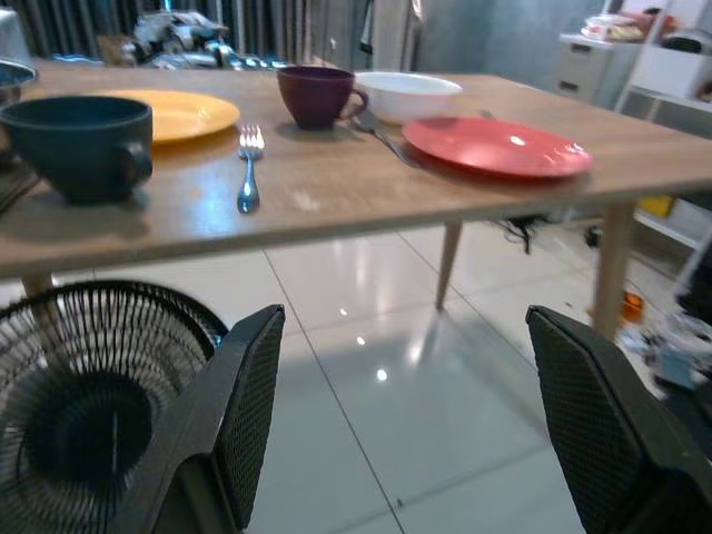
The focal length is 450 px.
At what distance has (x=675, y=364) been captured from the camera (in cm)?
118.9

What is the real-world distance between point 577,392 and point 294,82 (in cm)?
50.8

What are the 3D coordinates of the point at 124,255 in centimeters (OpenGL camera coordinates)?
(-15.3, 0.5, -29.7)

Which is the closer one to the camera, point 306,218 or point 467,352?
point 306,218

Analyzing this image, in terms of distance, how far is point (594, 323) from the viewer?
756 mm

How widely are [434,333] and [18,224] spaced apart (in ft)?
3.518

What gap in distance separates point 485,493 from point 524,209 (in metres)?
0.668

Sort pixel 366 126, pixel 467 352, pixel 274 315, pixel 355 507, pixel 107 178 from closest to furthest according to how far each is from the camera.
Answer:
pixel 274 315, pixel 107 178, pixel 366 126, pixel 355 507, pixel 467 352

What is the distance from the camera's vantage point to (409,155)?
48.5 centimetres

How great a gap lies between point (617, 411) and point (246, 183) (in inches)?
13.75

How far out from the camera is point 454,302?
1385 mm

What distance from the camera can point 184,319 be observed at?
18.74 inches

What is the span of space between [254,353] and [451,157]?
0.420m

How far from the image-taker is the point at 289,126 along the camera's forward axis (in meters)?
0.542

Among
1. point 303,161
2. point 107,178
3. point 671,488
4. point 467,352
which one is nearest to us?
point 671,488

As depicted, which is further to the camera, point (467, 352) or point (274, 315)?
point (467, 352)

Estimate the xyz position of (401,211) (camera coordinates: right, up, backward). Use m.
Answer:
(0.038, 0.042, -0.380)

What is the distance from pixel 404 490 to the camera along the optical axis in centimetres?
86.1

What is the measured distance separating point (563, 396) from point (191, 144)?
45.0 cm

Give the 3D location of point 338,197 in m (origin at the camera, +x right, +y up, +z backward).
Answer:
(-0.015, 0.056, -0.387)

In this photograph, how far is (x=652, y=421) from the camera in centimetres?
6.8

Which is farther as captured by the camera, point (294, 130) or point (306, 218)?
point (294, 130)

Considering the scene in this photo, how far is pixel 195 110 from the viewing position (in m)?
0.527
